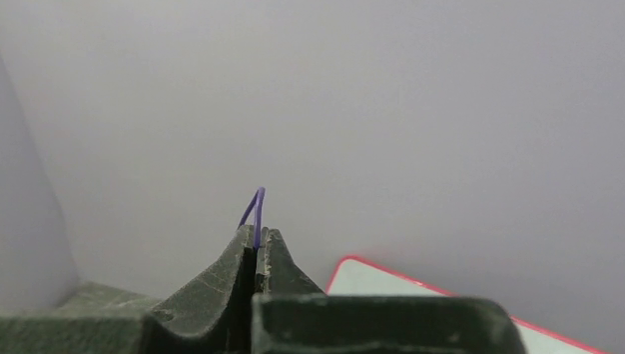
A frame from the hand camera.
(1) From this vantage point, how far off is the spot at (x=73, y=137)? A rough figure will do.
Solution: 83 cm.
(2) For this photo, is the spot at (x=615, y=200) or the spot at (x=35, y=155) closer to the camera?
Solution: The spot at (x=615, y=200).
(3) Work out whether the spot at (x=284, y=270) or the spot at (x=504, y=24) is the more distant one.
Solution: The spot at (x=504, y=24).
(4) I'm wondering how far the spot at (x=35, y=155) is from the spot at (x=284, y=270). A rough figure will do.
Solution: 97 cm.
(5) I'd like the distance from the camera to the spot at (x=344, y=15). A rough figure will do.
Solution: 58 cm.
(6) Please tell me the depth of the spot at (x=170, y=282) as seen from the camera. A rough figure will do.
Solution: 93 cm.
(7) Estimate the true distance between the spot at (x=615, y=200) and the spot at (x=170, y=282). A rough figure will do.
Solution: 81 cm.
